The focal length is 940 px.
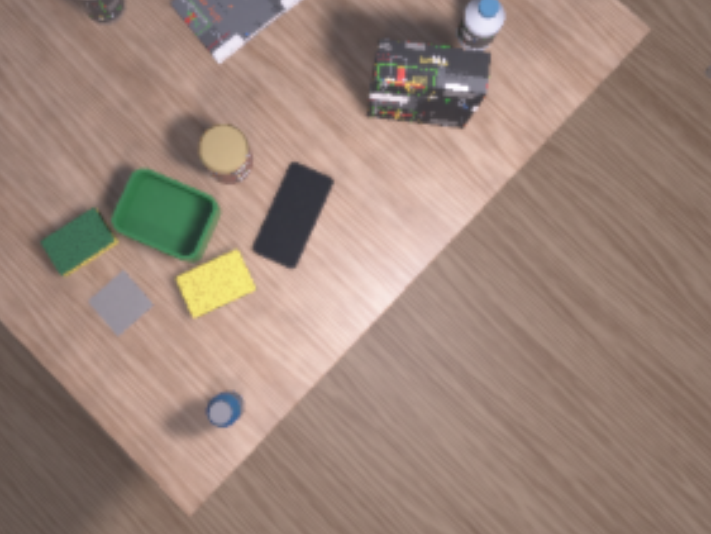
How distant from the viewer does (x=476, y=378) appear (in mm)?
2208

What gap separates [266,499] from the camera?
7.103 feet

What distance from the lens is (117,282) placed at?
1428 mm

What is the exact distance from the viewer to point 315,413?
7.168 ft

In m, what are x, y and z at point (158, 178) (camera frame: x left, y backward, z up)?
(0.303, -1.412, 0.135)

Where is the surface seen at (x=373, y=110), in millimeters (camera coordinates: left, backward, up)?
(-26, -1421, 240)

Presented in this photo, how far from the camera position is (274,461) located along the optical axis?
217.2 centimetres

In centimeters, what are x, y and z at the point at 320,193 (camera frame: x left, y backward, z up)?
(5.6, -144.8, 11.4)

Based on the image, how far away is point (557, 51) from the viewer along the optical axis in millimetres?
1491

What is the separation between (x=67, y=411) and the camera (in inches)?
85.05

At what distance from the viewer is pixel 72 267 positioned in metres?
1.402

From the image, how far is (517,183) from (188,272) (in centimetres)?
107.3

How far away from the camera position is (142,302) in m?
1.427
